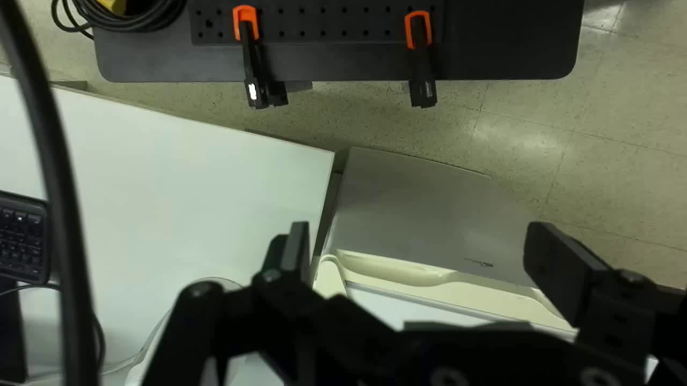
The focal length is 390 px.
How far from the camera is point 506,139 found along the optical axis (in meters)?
1.255

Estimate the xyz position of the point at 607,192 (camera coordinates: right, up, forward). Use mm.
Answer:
(850, 7, 1274)

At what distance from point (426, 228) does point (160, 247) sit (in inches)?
18.99

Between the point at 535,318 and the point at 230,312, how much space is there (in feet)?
1.696

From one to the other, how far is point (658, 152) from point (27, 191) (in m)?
1.639

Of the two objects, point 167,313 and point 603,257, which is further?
point 603,257

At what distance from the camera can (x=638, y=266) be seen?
1.336m

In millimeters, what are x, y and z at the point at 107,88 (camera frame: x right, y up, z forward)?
(-789, 352, 1309)

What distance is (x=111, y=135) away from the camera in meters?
0.665

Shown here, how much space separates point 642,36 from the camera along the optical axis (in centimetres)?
114.0

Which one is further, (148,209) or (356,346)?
(148,209)

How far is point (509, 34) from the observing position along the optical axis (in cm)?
47.3

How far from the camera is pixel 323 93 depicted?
1.265m

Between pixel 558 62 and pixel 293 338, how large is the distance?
1.648 ft

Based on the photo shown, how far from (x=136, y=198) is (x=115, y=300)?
0.227 meters

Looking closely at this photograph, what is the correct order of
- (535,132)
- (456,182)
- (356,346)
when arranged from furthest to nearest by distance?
(535,132) → (456,182) → (356,346)

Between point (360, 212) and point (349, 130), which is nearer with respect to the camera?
point (360, 212)

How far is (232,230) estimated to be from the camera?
2.281 ft

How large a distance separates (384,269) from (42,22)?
1381mm

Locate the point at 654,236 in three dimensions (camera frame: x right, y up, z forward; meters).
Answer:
(1.023, -0.138, 1.302)

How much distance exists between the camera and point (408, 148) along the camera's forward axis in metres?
1.289

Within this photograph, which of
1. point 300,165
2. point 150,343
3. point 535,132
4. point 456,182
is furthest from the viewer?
point 535,132

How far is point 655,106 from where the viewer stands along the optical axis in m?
1.192
